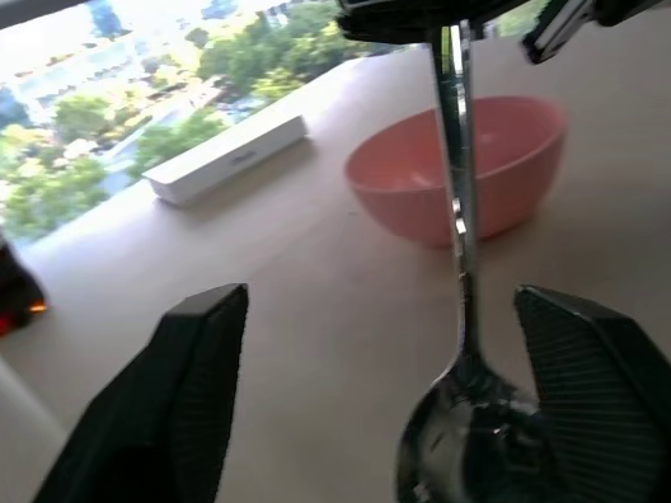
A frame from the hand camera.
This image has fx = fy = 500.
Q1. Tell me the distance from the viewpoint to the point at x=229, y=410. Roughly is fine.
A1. 84 mm.

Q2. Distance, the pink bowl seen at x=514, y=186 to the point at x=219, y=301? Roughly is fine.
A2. 233 mm.

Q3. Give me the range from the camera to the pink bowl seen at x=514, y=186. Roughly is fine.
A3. 281 mm.

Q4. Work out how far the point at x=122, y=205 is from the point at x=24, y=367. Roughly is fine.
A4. 343 mm.

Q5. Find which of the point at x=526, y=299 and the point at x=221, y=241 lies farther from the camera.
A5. The point at x=221, y=241.

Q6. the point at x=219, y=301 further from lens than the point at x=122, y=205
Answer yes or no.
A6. No.

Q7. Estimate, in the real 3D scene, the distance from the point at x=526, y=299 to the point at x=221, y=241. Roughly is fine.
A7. 382 mm.

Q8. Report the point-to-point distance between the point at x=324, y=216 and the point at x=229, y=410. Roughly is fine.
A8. 348 mm.

